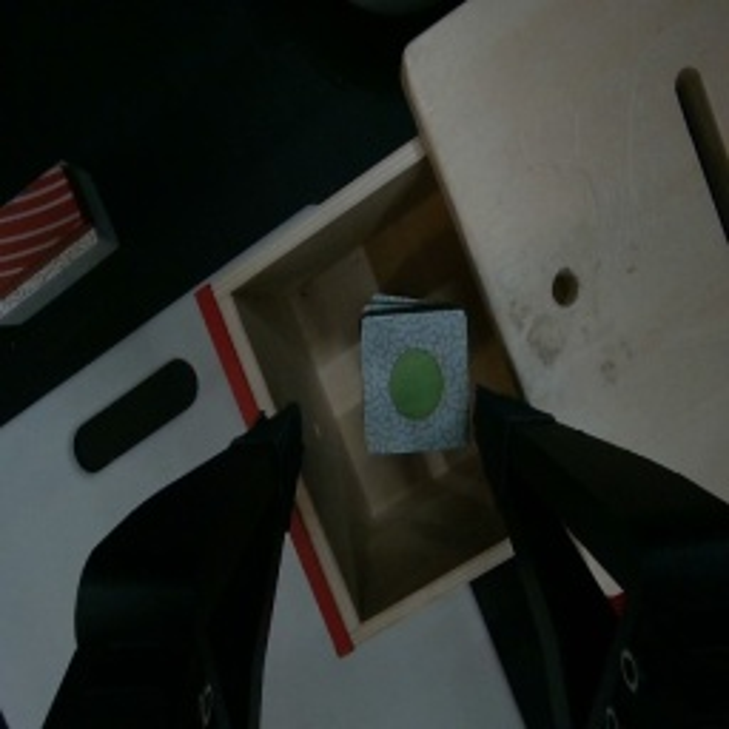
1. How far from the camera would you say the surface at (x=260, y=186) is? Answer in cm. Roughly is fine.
25 centimeters
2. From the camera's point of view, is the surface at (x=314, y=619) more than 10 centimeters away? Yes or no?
Yes
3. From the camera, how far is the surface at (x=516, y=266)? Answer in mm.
139 millimeters
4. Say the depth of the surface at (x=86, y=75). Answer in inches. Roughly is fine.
10 inches
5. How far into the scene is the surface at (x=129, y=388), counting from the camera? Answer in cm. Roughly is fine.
26 centimeters
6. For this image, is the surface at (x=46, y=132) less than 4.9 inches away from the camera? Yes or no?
No
